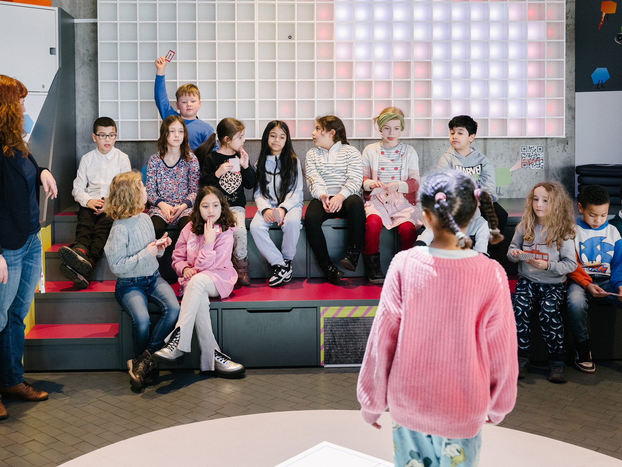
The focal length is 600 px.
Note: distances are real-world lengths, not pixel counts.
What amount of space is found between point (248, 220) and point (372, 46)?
2.00 m

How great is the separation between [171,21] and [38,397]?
320 centimetres

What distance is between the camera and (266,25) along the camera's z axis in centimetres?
495

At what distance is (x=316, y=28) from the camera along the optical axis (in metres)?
4.94

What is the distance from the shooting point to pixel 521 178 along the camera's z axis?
5.22 metres

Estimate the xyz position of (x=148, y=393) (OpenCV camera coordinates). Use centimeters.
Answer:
(-82, 81, 304)

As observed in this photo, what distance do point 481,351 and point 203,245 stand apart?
2219 millimetres

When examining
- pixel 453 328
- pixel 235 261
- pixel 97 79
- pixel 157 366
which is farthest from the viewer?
pixel 97 79

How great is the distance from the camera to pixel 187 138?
4.04 metres

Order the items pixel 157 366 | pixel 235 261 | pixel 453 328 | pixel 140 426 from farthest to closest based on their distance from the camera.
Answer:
pixel 235 261 → pixel 157 366 → pixel 140 426 → pixel 453 328

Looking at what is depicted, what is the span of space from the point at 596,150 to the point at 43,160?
14.6 ft

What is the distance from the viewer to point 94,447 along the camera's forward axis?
2454 mm

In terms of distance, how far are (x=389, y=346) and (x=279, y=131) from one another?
8.75 feet

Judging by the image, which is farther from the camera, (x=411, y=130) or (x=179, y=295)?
(x=411, y=130)

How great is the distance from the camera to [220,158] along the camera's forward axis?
13.0ft

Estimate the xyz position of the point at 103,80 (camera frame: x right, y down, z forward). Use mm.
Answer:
(-1693, -1251, 4874)

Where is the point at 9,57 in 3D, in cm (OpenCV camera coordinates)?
(-213, -124, 421)

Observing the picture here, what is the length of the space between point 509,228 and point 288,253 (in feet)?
5.00

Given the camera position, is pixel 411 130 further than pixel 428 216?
Yes

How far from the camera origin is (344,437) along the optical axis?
2.23 m

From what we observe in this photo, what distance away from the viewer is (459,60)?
5.02m

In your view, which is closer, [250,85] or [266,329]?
[266,329]

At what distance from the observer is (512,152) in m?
5.18
